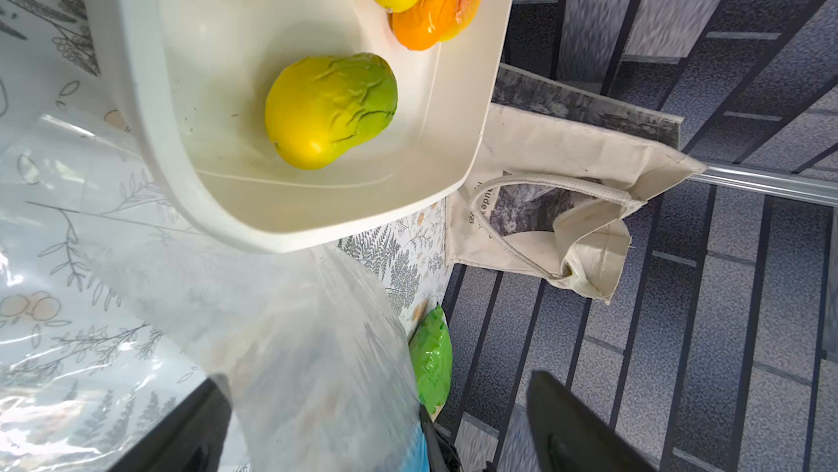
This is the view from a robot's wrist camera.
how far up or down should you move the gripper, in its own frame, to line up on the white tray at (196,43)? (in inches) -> Up 3.1 in.
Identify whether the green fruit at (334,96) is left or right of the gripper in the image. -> Left.
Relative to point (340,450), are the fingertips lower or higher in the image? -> Higher.
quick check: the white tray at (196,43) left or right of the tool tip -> Left.
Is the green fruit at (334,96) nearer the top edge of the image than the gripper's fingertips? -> Yes.
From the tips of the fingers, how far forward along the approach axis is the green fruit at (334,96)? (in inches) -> Roughly 5.0 in.
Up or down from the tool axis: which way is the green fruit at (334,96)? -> Up.
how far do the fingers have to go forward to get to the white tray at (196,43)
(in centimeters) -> Roughly 11.3 cm.
